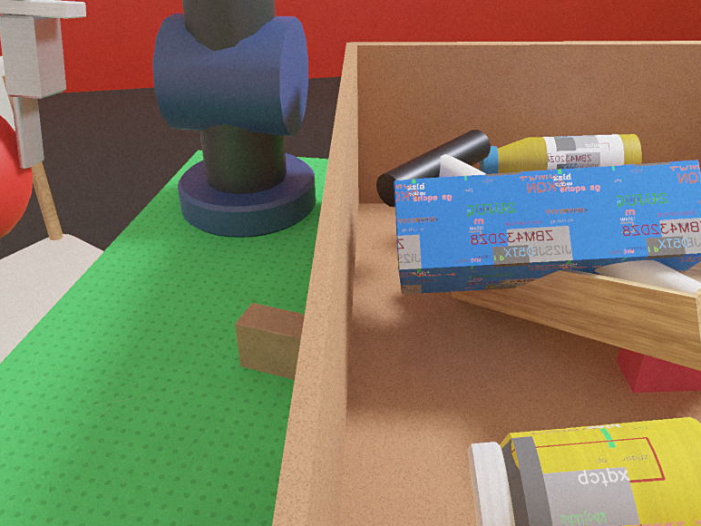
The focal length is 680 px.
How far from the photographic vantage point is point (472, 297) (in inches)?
22.00

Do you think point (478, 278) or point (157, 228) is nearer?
point (478, 278)

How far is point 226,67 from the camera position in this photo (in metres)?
0.603

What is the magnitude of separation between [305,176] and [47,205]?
36.57 inches

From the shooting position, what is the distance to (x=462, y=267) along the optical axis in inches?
17.55

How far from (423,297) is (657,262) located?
0.200 meters

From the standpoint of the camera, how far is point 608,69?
0.640 meters

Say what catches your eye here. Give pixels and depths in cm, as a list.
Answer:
- bottle [563,153]: 59.6 cm
- box [547,224]: 44.3 cm

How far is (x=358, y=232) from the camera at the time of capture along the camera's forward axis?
2.221ft

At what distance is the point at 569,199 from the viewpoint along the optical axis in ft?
1.463

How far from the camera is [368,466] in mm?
432

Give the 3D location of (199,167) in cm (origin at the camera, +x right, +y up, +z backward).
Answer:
(-16.3, 10.3, -73.5)

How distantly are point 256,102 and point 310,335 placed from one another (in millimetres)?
380

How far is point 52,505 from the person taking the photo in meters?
0.414

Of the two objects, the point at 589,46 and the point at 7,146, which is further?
the point at 589,46

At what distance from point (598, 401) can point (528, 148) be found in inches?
9.23

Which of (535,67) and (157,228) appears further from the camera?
(157,228)

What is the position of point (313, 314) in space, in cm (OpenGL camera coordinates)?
(-1.6, -2.2, -29.2)
